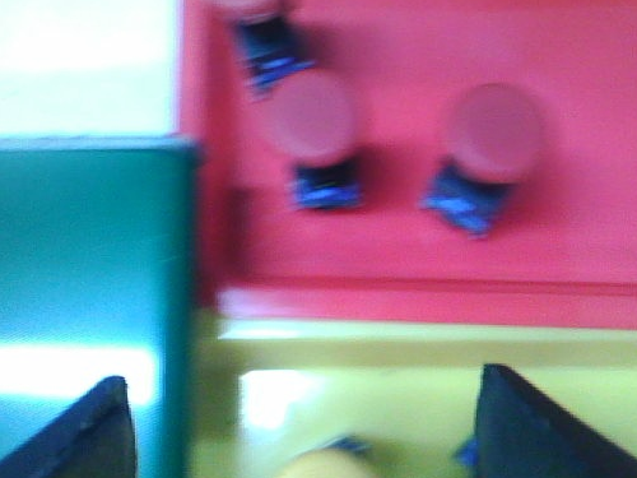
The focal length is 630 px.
Estimate the distance from the camera to the spot at 57,439. Give it in meters.
=> about 0.089 metres
Give me the range from the camera to the yellow tray near 407,402. Give it in meters.
=> about 0.279 metres
Out of the red tray near 610,59 and the spot at 252,332, which one is the farther away?
=> the red tray near 610,59
Camera-to-spot at 37,219 range? Give it in meters.
=> about 0.233 metres
How far from the camera would you say the spot at 408,254 is? Give it in meters.
=> about 0.295 metres
Next, the distance between the yellow tray near 407,402 and the red tray near 610,59. Give it in meters.
=> about 0.195 metres
Looking at this photo, would you say the spot at 46,311 is nearer to the camera than the spot at 426,386? (yes/no)
=> yes
How far does the camera sit from the spot at 500,65? Give it in meters.
=> about 0.317 metres
